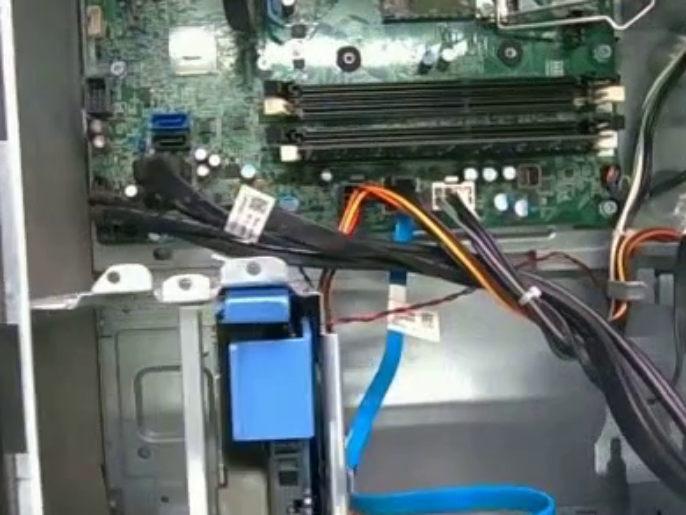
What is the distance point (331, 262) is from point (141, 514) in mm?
166

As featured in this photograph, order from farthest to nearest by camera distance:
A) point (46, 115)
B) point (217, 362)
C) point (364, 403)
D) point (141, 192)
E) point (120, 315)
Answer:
point (120, 315) → point (141, 192) → point (364, 403) → point (46, 115) → point (217, 362)

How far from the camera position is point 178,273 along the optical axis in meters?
0.328

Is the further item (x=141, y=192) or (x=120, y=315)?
(x=120, y=315)

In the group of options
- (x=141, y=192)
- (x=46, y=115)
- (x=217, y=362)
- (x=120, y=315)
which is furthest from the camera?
(x=120, y=315)

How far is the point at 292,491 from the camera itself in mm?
186

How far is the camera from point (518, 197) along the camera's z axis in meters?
0.332

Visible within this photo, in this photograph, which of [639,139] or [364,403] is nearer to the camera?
[364,403]

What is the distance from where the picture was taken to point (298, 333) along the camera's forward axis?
189 millimetres

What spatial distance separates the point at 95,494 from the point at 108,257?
10.7 centimetres

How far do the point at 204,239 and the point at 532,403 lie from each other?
187 millimetres

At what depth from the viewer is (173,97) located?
0.318m

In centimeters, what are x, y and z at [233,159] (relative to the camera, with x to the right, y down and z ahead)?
(-5.0, -4.5, 31.9)

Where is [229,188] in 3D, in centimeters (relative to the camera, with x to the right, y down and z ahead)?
(-5.2, -3.1, 31.9)

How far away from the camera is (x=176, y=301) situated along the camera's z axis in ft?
0.586

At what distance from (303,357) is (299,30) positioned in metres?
0.191

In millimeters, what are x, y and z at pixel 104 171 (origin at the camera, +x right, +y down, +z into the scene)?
(-108, -39, 312)

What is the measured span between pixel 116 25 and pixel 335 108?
0.349 ft

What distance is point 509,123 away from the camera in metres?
0.325

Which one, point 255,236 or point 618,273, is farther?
point 618,273

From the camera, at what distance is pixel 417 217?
0.281m

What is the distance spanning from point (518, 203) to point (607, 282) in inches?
2.33

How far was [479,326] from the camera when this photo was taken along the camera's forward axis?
1.145 feet
